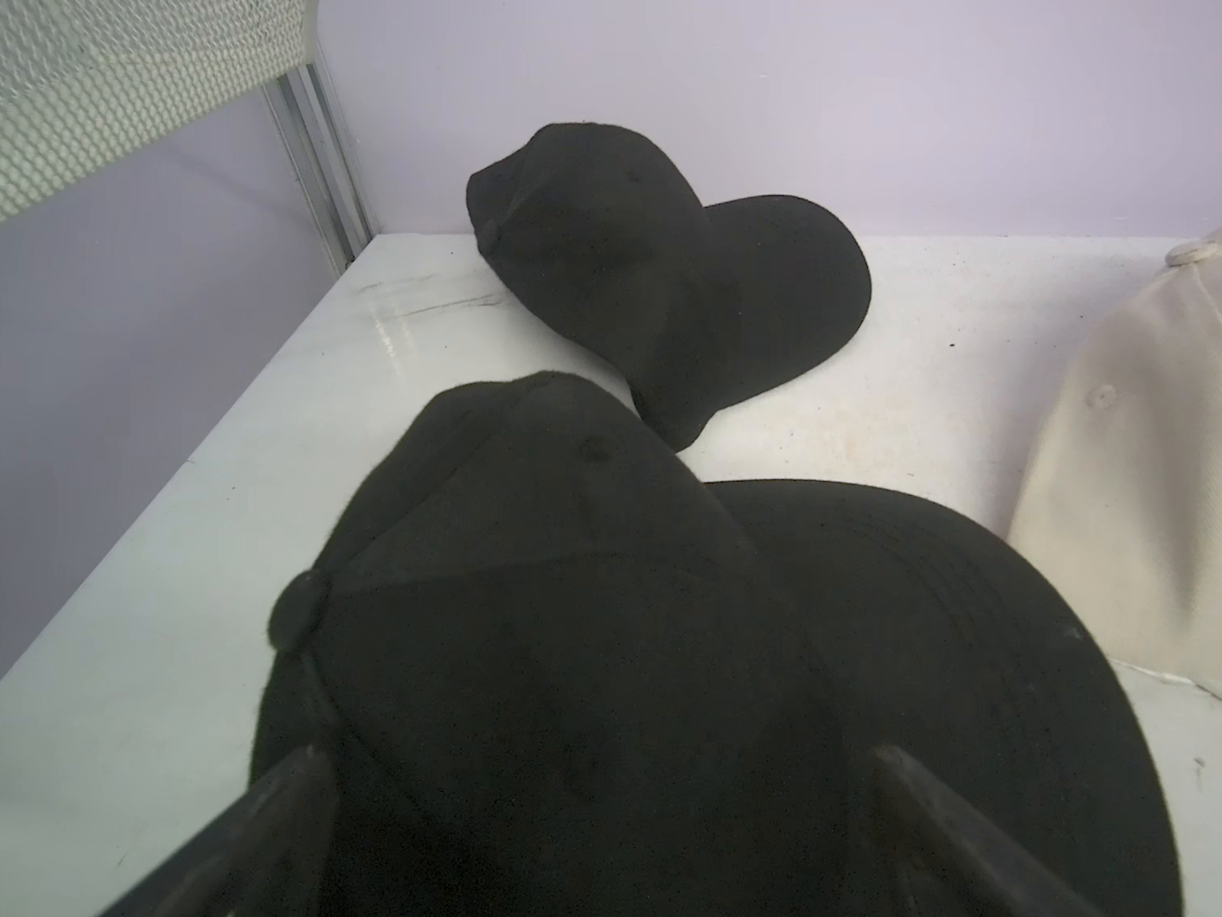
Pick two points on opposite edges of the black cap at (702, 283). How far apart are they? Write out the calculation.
Physical span ≈ 17.7 cm
Edges: (542, 128), (797, 374)
Span in pixels = sqrt((797 - 542)^2 + (374 - 128)^2) = 354 px
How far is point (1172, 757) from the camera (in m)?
0.15
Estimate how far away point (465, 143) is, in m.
0.40
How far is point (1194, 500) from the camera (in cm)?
18.0
